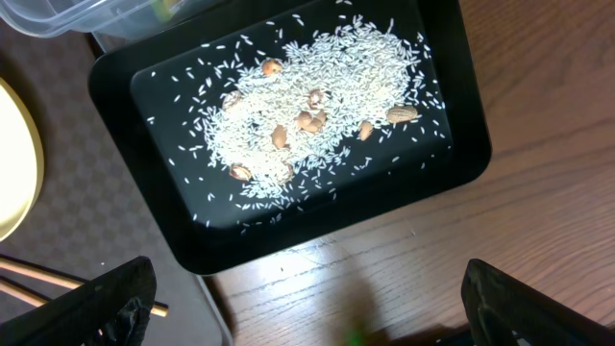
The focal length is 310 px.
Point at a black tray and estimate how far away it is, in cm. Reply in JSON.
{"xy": [440, 162], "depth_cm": 28.8}
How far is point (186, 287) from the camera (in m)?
0.306
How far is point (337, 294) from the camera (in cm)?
32.0
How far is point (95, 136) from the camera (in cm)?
27.0
